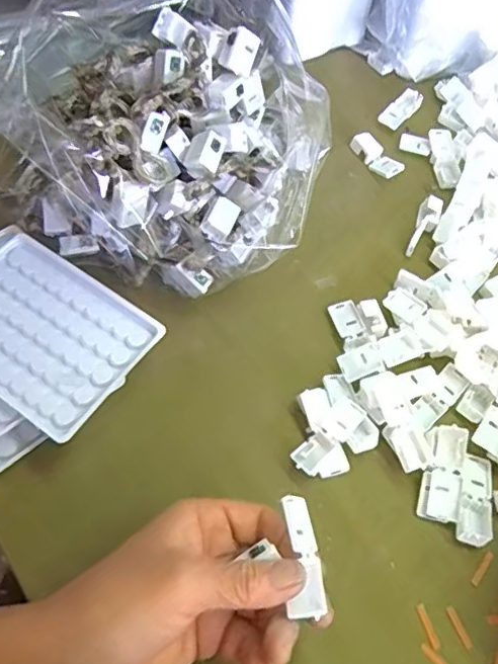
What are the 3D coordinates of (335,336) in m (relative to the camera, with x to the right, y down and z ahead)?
(0.062, 0.003, 0.426)

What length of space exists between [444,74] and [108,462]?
472 mm

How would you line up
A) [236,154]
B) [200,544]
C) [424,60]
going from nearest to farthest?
[200,544], [236,154], [424,60]

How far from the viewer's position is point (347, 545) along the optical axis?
356 millimetres

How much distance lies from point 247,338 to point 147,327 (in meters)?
0.072

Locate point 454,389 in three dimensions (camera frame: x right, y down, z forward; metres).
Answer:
(0.140, 0.038, 0.401)

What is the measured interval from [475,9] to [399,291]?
0.288m

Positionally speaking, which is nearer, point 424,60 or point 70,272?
point 70,272

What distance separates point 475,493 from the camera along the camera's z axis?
0.375 m

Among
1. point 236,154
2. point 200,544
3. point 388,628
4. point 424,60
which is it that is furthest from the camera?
point 424,60

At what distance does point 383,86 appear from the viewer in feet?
1.807

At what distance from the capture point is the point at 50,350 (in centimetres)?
37.9

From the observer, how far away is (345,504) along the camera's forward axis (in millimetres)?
368

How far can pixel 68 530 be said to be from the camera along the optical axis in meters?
0.359

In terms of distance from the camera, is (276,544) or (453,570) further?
(453,570)

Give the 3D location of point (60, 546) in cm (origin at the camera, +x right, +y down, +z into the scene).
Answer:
(-10.7, 12.1, 35.6)

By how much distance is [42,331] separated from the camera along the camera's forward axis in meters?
0.384

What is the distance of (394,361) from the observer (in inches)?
15.72

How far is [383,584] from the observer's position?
34.7 centimetres

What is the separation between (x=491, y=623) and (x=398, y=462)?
0.322 feet

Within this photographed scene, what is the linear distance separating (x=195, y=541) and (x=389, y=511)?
128 mm

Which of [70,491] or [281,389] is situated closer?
[70,491]

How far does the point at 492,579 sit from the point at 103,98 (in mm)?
372
